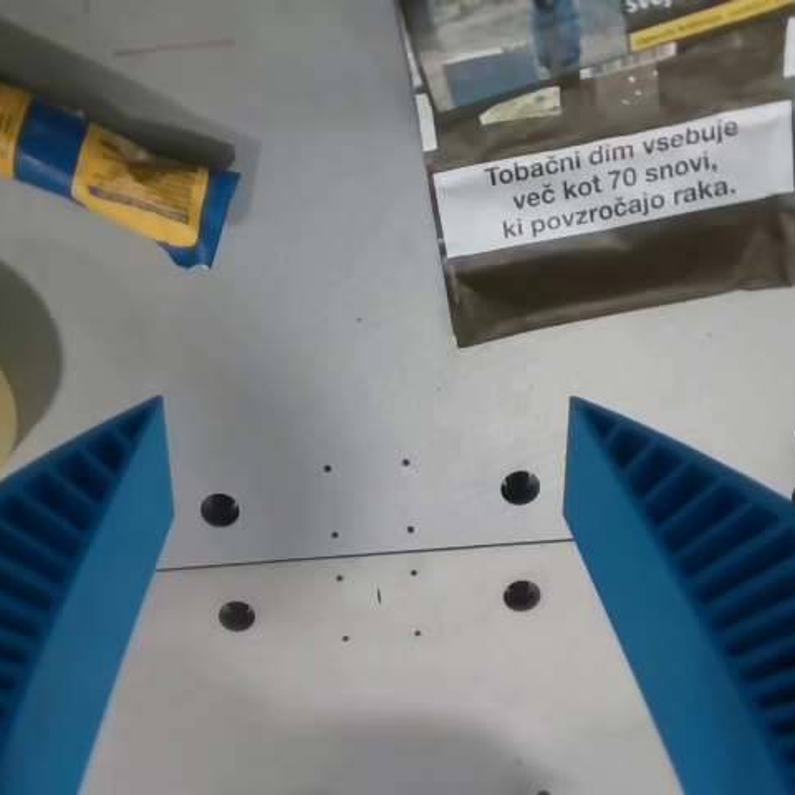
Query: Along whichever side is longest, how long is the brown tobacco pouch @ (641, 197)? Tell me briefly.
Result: Probably 14.3 cm.
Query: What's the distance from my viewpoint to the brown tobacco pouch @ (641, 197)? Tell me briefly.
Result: Maybe 40.5 cm.
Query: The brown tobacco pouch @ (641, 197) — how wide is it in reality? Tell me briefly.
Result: 9.7 cm, roughly.
